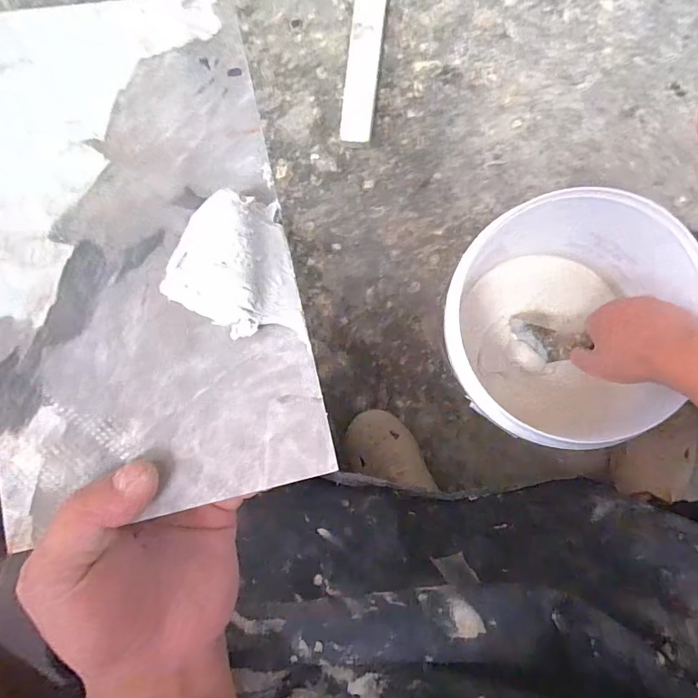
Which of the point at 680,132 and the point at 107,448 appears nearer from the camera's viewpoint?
the point at 107,448

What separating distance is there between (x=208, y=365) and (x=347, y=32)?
2.540 ft

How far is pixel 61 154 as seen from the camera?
0.246 m

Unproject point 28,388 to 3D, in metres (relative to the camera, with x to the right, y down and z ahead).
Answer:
(-0.150, 0.021, 0.220)

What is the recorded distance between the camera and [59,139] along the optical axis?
0.248 meters

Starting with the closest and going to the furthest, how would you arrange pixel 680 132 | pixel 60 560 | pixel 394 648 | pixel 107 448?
pixel 60 560 < pixel 107 448 < pixel 394 648 < pixel 680 132

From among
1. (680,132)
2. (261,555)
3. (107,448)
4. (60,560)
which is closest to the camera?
(60,560)

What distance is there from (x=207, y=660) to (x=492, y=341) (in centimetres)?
48.5

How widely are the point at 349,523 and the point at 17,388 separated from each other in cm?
28.0

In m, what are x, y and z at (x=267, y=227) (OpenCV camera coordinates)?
(-0.040, -0.060, 0.234)

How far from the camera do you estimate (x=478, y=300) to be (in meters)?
0.583

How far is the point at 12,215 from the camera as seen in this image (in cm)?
23.7

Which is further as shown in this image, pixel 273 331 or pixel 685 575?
pixel 685 575

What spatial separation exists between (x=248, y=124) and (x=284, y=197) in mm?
557

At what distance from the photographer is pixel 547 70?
0.730 meters

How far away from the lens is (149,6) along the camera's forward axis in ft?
0.879

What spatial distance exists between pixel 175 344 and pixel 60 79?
0.500 feet

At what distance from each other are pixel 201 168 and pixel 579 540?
47.4 centimetres

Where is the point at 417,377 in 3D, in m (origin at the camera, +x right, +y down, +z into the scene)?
(0.117, 0.050, 0.695)

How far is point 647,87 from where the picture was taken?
2.330 feet

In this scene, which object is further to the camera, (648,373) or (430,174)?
(430,174)

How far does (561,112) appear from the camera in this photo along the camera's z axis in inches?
28.40

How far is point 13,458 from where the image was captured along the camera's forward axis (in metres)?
0.213
